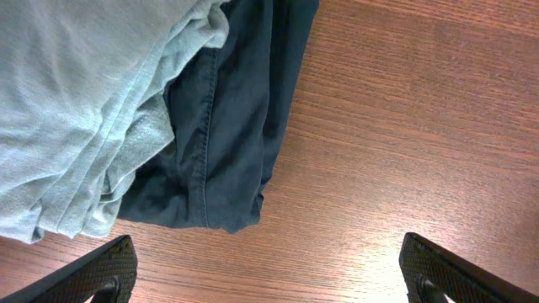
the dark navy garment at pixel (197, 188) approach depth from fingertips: 8 cm.
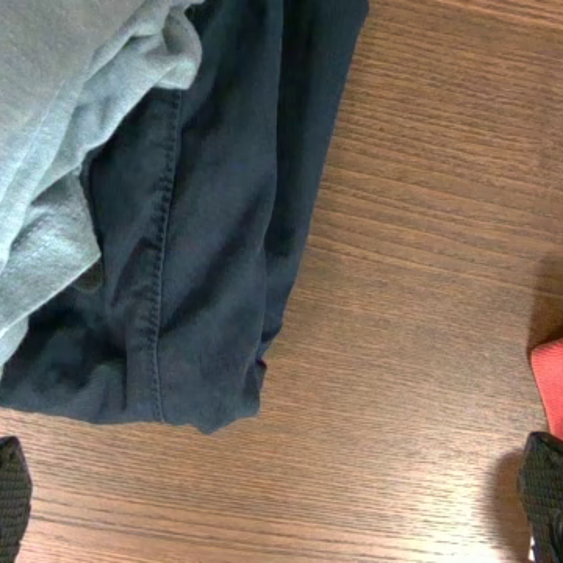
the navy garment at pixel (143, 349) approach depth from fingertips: 8 cm.
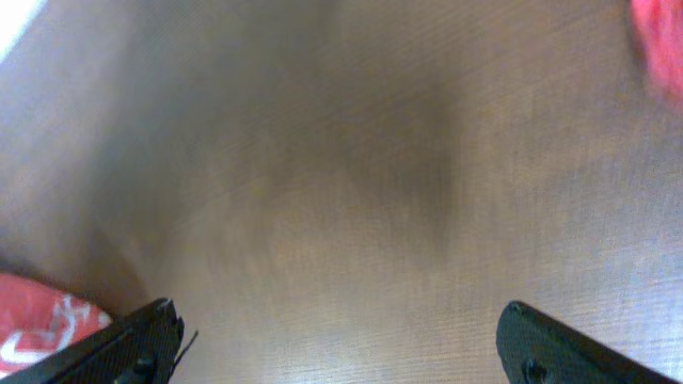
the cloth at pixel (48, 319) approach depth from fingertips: 13 cm.
